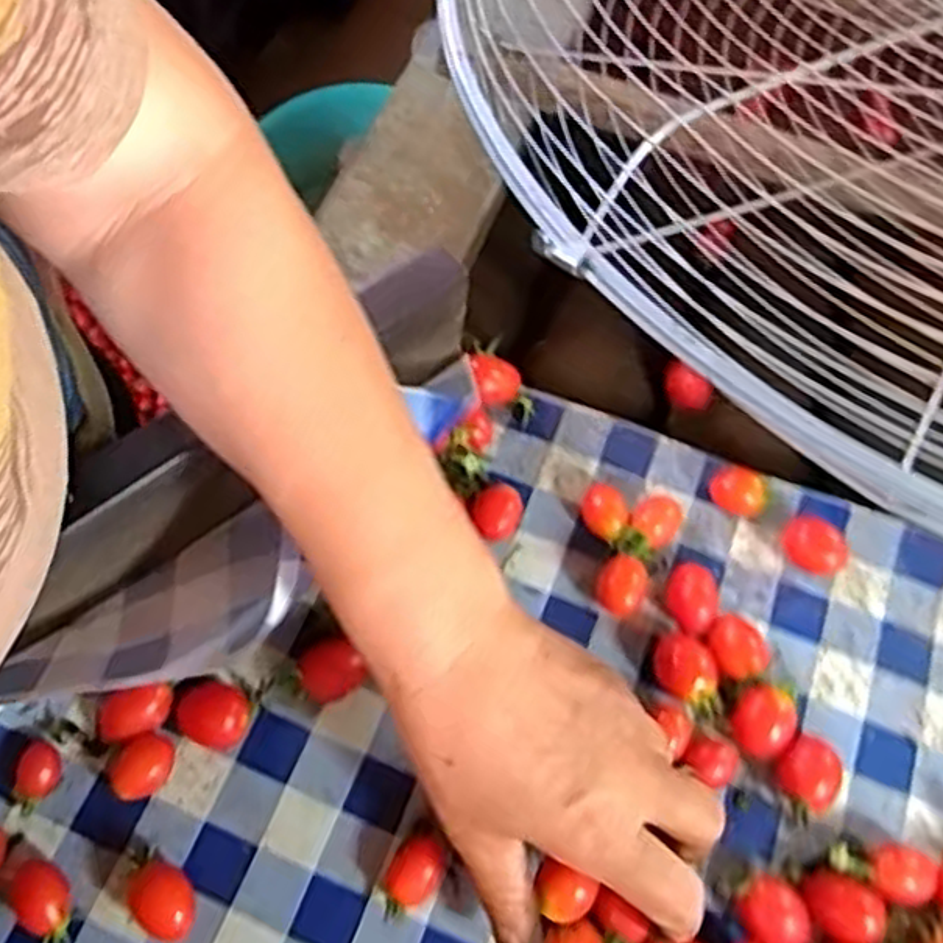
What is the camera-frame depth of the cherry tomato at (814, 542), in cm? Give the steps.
Edge pixels: (780, 546), (848, 546)
Real size parallel to the image plane ≈ 3.2 cm
Size in the image = 848 - 780 = 68 px
Focal length ≈ 960 px
Distance = focal length * real size / size in the image = 960 * 3.2 / 68 = 45.2 cm
